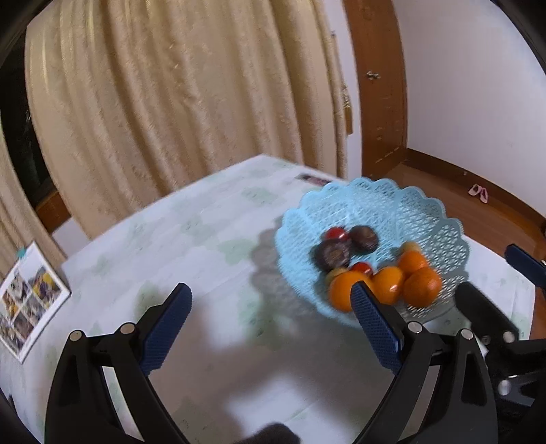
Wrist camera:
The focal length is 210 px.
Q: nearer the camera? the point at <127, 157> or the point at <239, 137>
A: Pretty sure it's the point at <127, 157>.
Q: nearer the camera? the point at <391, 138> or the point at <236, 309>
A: Pretty sure it's the point at <236, 309>.
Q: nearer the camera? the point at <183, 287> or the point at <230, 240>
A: Pretty sure it's the point at <183, 287>.
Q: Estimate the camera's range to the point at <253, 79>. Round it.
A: It's 60 centimetres away.
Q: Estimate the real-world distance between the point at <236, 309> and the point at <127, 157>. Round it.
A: I get 63 centimetres.
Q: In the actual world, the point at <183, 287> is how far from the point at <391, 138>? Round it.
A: ~210 centimetres
